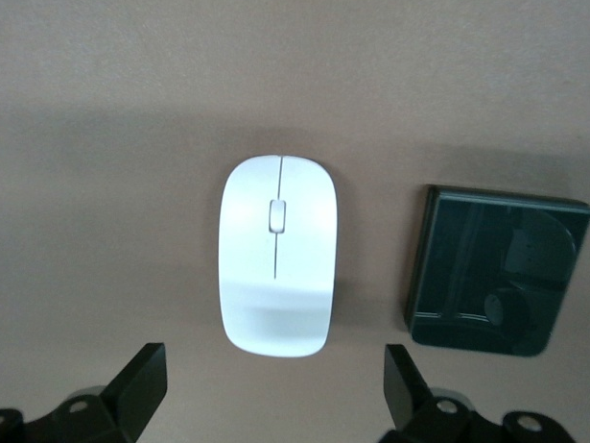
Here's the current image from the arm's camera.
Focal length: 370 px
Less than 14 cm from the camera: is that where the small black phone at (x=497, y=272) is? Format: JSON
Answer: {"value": false}
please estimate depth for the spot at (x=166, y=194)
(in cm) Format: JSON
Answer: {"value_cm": 19.5}
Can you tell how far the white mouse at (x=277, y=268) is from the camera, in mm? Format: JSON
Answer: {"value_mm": 175}
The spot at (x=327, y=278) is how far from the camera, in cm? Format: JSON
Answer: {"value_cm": 17.5}
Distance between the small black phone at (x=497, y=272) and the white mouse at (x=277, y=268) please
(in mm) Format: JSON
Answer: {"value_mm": 106}
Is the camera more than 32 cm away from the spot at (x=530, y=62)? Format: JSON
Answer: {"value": false}
